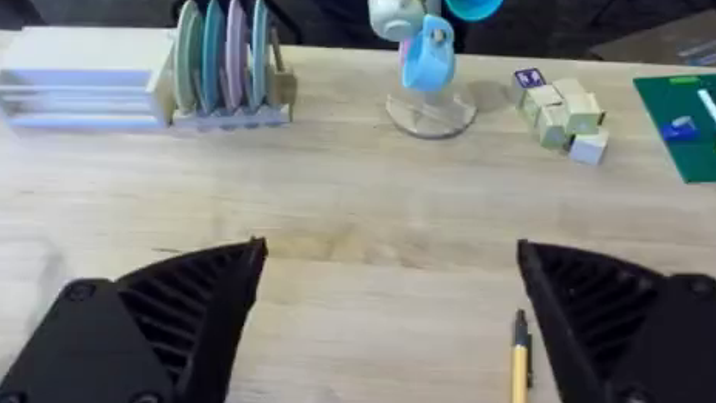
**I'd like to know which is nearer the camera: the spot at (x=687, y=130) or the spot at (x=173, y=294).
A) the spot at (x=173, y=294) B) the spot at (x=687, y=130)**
A)

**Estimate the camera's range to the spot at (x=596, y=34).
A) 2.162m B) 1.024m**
A)

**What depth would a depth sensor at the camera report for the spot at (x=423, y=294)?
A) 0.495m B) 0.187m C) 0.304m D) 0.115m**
A)

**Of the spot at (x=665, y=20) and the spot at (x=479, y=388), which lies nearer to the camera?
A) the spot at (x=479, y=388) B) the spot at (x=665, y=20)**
A)

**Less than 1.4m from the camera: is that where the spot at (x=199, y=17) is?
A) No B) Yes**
B)

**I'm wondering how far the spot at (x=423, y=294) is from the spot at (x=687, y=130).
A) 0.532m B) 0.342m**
B)

